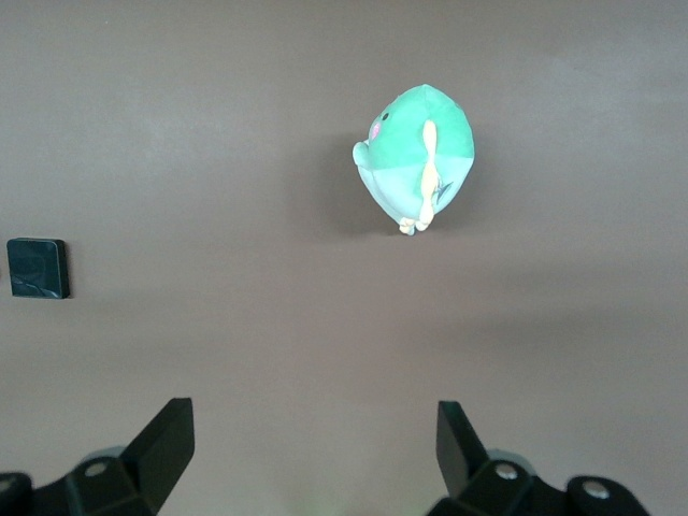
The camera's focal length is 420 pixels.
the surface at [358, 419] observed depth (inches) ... 25
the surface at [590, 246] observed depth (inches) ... 22
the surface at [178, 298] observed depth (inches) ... 23
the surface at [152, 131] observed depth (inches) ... 22
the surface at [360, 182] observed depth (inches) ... 22
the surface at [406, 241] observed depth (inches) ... 23
